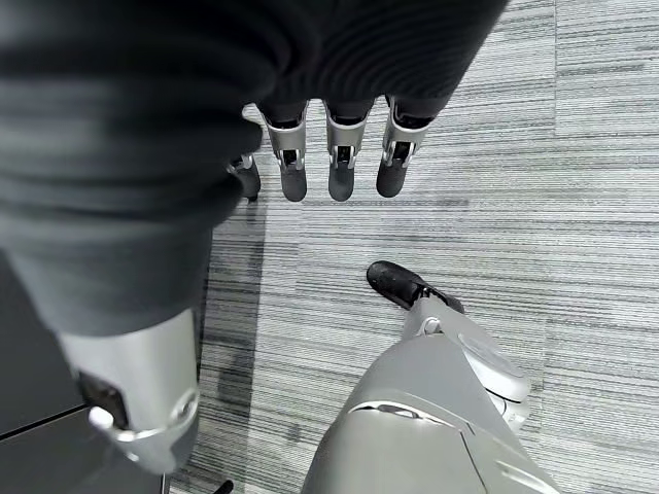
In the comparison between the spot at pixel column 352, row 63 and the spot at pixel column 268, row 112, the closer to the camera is the spot at pixel column 352, row 63.
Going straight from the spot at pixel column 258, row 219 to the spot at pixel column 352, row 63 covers 26.0 inches.
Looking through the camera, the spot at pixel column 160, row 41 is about 1.7 inches away.
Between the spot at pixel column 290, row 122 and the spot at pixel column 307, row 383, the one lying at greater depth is the spot at pixel column 307, row 383.
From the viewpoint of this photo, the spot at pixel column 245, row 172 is 6.0 inches away.
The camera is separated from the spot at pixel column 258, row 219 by 28.5 inches.
